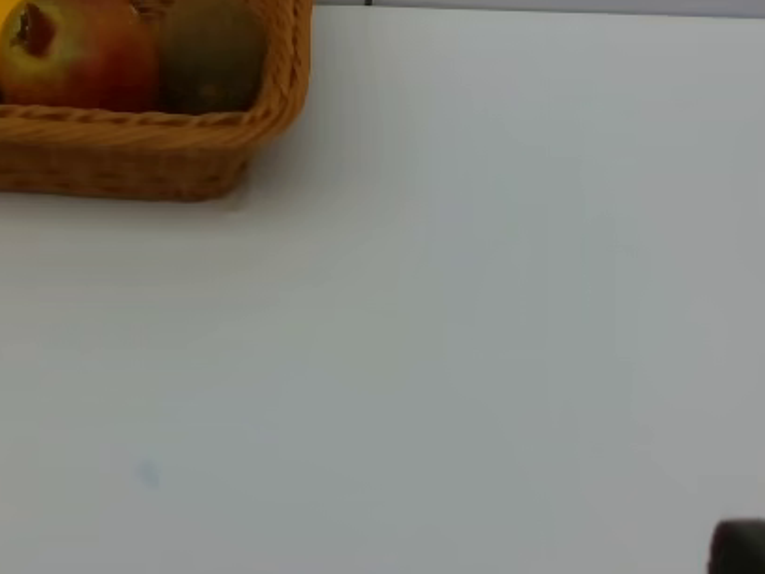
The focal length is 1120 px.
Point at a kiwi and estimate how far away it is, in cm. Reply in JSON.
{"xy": [210, 36], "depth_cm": 55.2}
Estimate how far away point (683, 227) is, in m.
0.555
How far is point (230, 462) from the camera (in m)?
0.453
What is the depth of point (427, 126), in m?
0.605
